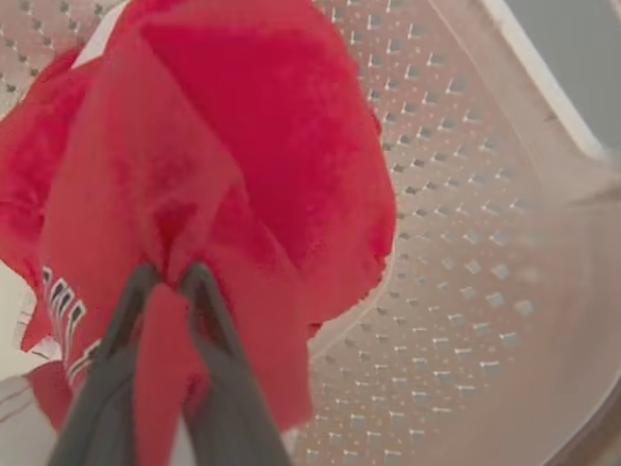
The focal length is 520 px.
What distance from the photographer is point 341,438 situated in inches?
9.30

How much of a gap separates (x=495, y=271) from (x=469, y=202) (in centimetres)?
3.2

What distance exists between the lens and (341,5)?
9.10 inches

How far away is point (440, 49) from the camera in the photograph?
0.23 m

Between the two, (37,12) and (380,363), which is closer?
(37,12)

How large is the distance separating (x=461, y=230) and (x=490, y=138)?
4.7 cm

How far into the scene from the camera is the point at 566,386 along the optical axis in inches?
7.79

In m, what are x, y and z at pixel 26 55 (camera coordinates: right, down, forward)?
(-0.109, -0.070, 0.187)

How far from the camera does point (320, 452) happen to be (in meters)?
0.23

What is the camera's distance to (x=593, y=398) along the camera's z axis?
18.7 cm

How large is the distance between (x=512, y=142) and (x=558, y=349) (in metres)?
0.08

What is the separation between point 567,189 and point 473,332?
7.1 cm

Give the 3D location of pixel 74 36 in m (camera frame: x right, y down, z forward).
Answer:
(-0.091, -0.077, 0.192)

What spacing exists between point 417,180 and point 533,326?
83mm

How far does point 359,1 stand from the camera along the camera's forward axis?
0.23m

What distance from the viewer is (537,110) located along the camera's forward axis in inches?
8.26

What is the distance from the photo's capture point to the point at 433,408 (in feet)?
0.76

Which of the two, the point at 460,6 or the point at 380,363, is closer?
the point at 460,6

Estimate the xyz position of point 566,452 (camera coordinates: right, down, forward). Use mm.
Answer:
(76, 67, 179)

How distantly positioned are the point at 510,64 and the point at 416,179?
0.242 ft

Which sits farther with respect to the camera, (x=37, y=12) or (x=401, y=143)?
(x=401, y=143)
